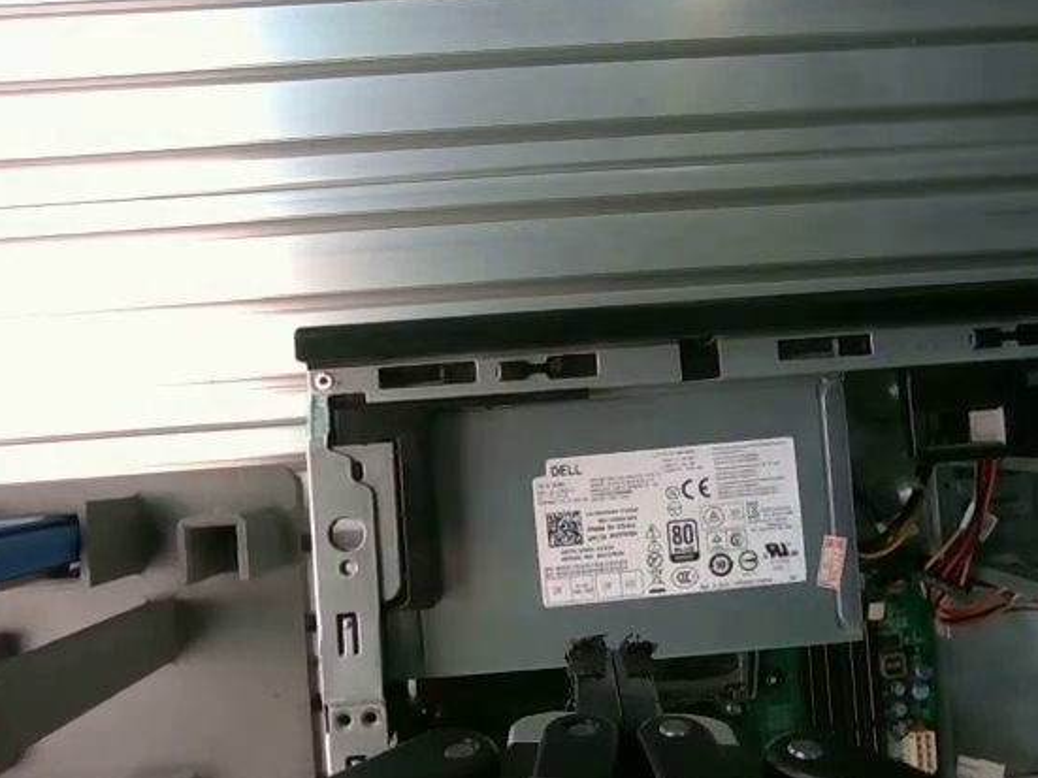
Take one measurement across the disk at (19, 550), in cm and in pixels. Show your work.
Actual size ≈ 2.4 cm
Edge pixels: (17, 519), (22, 581)
Apparent size = √((22 − 17)² + (581 − 519)²) = 62 px
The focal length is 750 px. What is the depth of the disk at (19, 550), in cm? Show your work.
Distance from the camera = focal length × actual size / apparent size = 750 × 2.4 / 62 = 29.0 cm
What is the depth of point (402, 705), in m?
0.20
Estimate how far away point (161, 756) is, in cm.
35.5
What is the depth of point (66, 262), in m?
0.37
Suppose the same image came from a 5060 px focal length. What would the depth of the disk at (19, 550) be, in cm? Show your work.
Distance from the camera = focal length × actual size / apparent size = 5060 × 2.4 / 62 = 195.9 cm
